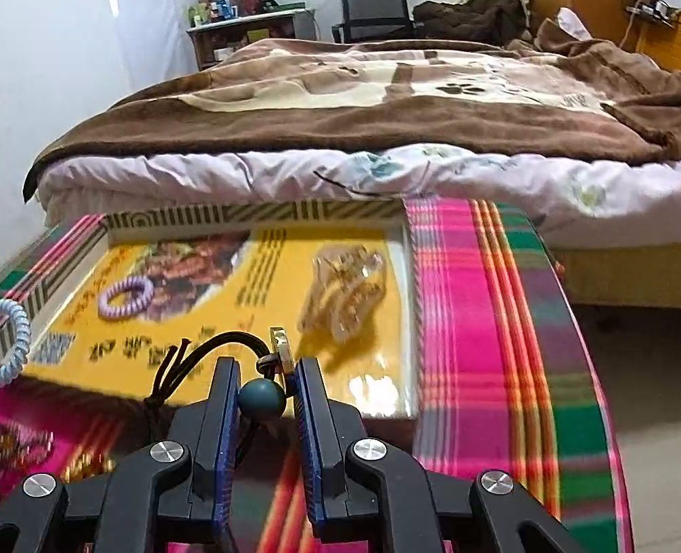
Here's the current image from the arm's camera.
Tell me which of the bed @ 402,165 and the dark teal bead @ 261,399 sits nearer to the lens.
dark teal bead
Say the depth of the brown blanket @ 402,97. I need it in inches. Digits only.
37.8
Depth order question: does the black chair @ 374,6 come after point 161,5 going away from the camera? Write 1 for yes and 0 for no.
1
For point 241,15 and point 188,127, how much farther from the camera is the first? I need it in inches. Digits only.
58.8
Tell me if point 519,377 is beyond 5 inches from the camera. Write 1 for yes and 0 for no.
1
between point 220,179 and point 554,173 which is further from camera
point 220,179
